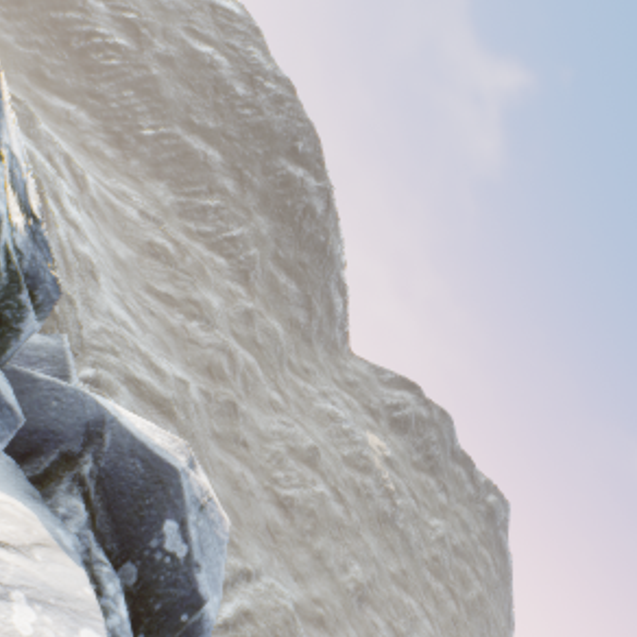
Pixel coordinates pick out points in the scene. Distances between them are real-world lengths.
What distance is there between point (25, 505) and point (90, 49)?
228ft

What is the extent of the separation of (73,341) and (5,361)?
19690 millimetres

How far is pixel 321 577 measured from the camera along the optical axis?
2094 inches

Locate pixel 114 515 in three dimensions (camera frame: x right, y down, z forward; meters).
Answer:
(-4.21, 4.25, 16.03)

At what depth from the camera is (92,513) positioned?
1554cm

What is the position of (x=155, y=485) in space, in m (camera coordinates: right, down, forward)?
(-3.47, 3.74, 16.49)

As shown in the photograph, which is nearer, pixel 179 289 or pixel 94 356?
pixel 94 356

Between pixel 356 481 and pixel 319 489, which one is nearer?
pixel 319 489

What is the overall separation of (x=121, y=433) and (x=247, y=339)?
181 feet

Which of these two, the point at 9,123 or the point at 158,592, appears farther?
the point at 158,592

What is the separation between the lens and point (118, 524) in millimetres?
16000

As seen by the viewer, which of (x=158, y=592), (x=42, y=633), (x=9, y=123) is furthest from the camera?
(x=158, y=592)

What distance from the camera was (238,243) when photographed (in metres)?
80.9

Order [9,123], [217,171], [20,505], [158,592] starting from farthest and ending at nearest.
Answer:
[217,171] → [158,592] → [20,505] → [9,123]

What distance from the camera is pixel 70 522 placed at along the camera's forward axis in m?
14.7

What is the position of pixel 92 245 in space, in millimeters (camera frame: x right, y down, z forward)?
(-14365, -4800, 49616)

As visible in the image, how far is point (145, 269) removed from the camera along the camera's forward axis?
5843cm

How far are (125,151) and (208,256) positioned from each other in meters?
12.6

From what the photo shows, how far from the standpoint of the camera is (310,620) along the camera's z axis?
4627 centimetres

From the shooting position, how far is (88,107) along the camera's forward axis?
71.7m

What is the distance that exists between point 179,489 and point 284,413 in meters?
53.7

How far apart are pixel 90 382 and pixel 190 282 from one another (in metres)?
29.3

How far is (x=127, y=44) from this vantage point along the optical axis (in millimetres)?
78417
